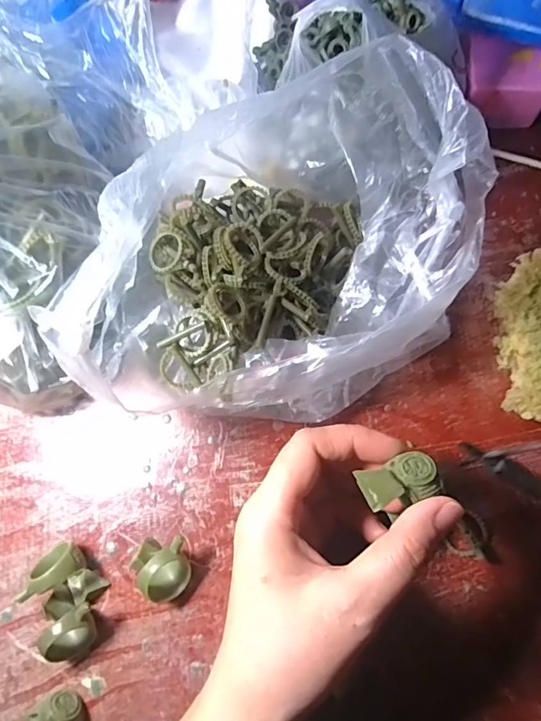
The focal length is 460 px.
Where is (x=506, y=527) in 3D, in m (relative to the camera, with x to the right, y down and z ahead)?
(0.132, 0.094, 0.261)

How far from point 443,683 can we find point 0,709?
0.765 ft

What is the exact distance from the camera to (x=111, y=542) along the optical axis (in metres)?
0.269

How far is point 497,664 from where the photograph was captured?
240mm

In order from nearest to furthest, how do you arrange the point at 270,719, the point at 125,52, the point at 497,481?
the point at 270,719, the point at 497,481, the point at 125,52

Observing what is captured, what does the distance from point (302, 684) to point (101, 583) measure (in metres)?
0.137

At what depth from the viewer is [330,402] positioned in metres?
0.270

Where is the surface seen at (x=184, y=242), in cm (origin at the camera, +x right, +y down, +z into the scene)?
(-4.9, -6.7, 26.2)

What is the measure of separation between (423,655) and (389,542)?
0.325 feet

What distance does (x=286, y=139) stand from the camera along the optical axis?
0.283 m

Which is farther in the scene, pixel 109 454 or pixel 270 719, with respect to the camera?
pixel 109 454

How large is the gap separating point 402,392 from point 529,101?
0.217 m

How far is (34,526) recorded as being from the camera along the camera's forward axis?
274mm

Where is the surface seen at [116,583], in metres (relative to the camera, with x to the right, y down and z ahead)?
(-0.087, 0.126, 0.262)

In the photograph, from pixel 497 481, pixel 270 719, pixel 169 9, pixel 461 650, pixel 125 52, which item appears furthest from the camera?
pixel 169 9

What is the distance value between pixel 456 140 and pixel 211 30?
0.252 metres

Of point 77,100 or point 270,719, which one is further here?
point 77,100

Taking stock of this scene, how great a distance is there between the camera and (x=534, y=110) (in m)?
0.318

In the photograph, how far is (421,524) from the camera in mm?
190

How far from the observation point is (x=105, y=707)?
245mm

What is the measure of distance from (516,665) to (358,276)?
0.717 feet

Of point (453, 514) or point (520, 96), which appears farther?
point (520, 96)

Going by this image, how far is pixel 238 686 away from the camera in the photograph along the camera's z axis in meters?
0.182
